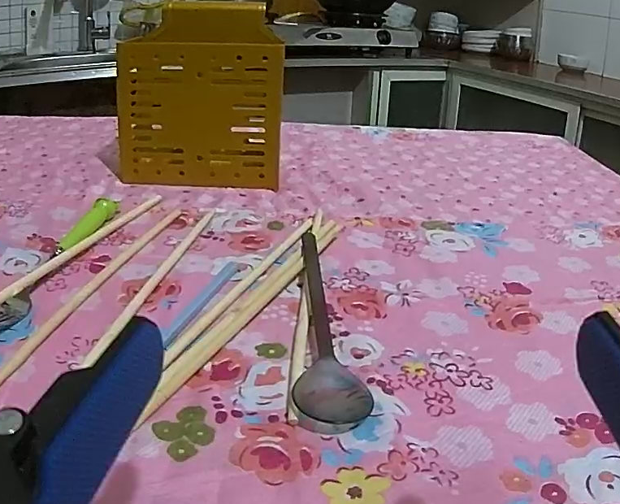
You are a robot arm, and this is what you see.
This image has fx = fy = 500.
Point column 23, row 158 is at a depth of 48.1 centimeters.
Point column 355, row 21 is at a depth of 154.9 centimeters.
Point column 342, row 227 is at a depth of 38.4 centimeters.
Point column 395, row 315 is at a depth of 28.8 centimeters.
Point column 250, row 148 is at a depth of 43.6 centimeters.
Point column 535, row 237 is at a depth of 37.6 centimeters.
